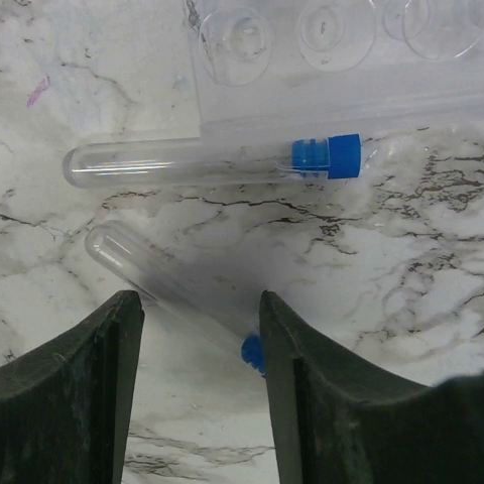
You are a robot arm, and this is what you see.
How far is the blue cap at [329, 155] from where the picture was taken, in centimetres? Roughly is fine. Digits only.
11

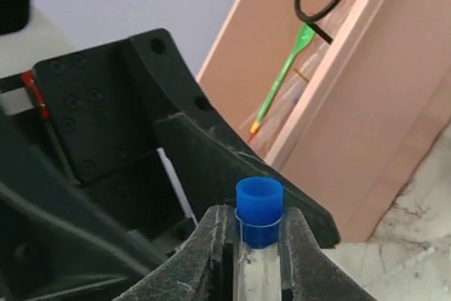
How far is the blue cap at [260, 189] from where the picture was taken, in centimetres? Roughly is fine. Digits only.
14

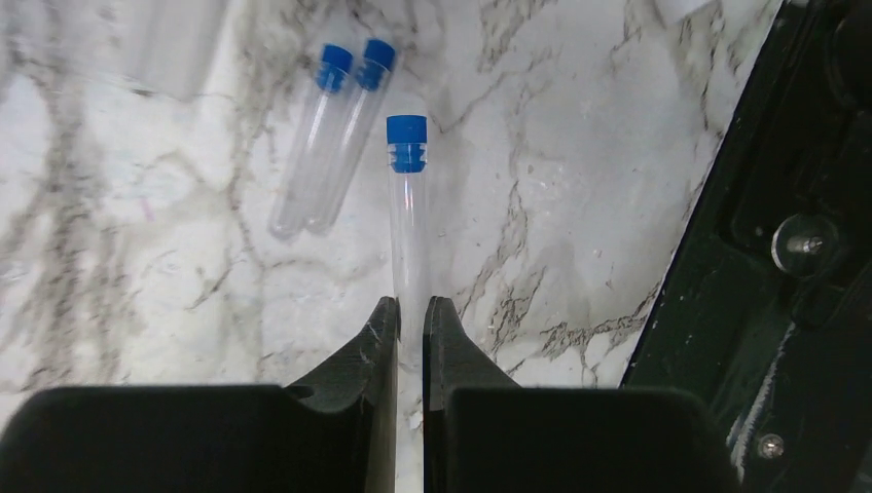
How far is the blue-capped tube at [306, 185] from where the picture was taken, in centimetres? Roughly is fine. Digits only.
20

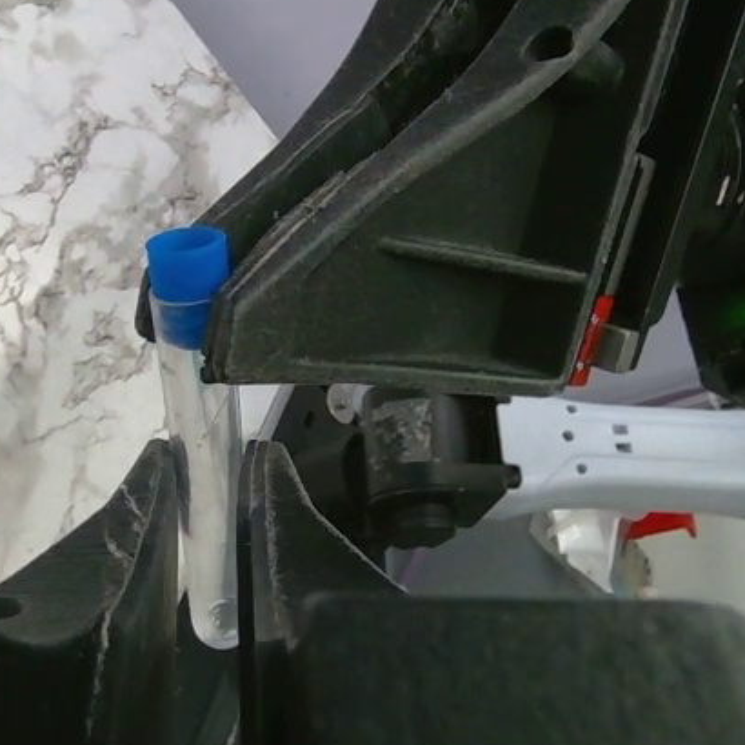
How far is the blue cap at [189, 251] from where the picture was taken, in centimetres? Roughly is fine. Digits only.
12

